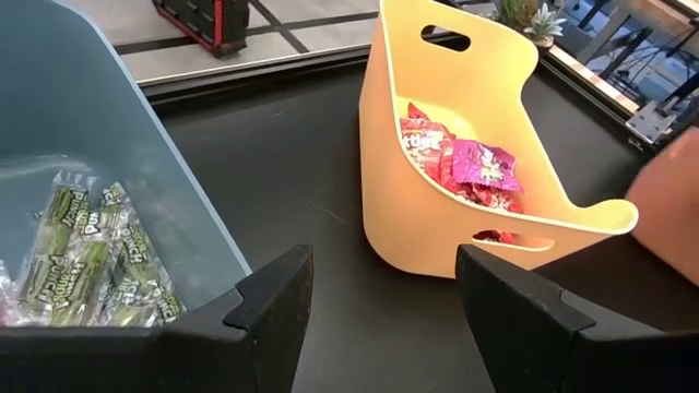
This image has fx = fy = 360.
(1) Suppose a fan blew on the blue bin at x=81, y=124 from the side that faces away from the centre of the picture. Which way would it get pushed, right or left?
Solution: Right.
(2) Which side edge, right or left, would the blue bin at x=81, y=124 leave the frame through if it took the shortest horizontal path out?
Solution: Left.
